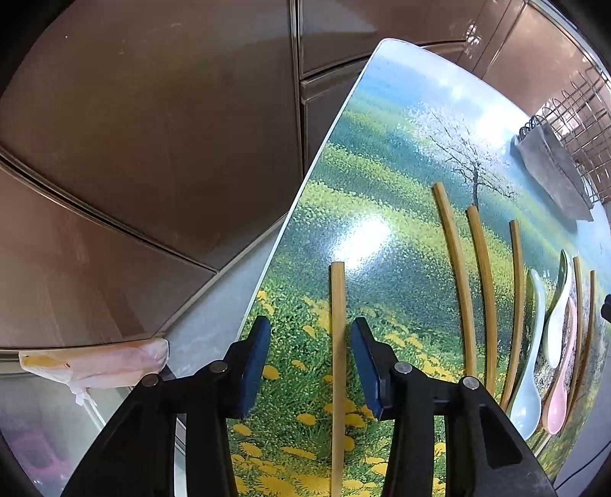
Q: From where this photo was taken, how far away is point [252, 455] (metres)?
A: 0.124
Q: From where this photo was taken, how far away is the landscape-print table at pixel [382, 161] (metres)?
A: 0.166
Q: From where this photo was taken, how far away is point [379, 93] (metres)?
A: 0.183
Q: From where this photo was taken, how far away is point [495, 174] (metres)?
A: 0.170
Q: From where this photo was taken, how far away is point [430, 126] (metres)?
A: 0.177
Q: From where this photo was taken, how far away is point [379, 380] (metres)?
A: 0.069
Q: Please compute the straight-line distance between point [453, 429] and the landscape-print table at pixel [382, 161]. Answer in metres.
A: 0.176
